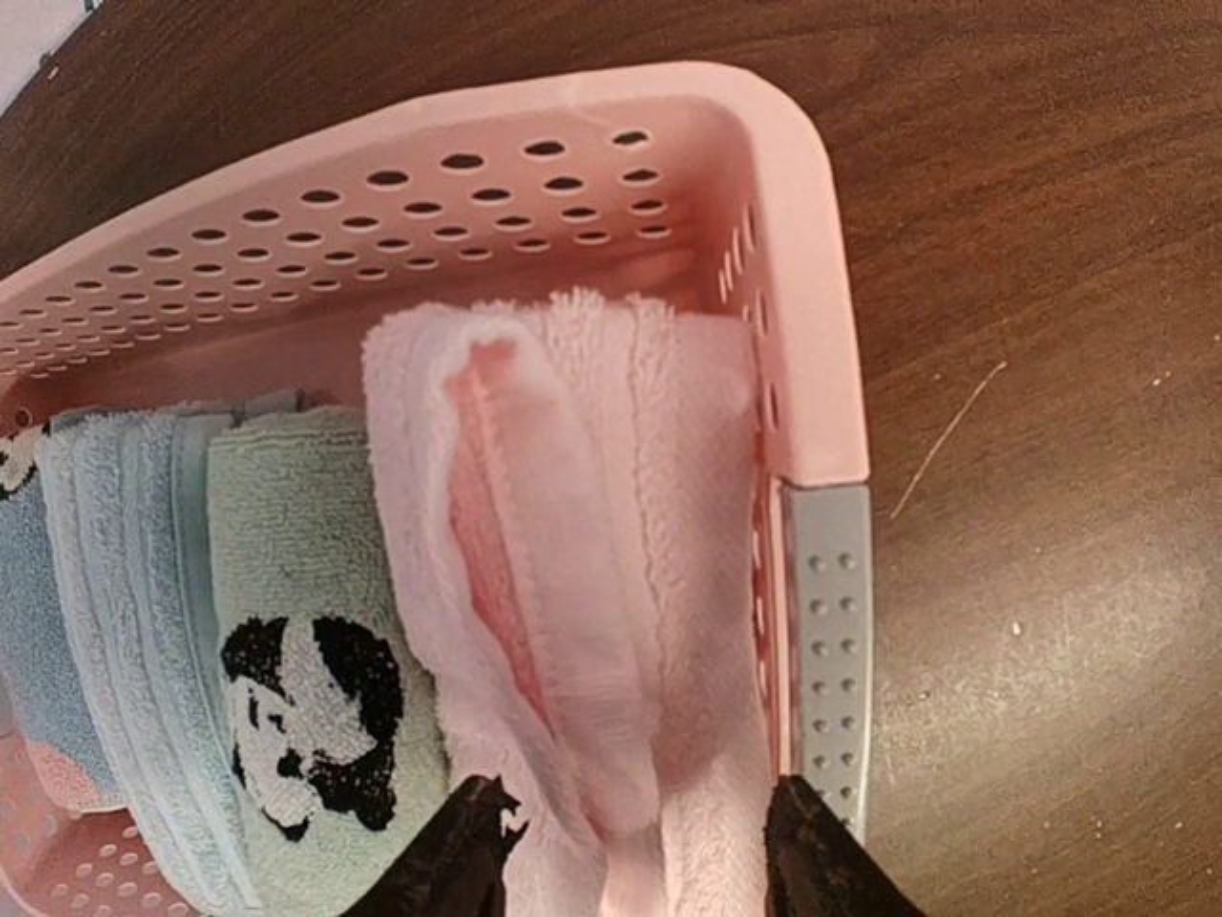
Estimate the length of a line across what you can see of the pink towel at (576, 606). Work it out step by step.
Physical size ≈ 6.2 cm
Edge pixels: (403, 614), (746, 600)
Apparent size = sqrt((746 - 403)^2 + (614 - 600)^2) = 343 px
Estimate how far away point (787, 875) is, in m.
0.079
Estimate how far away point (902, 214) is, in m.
0.158
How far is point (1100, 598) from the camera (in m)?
0.158
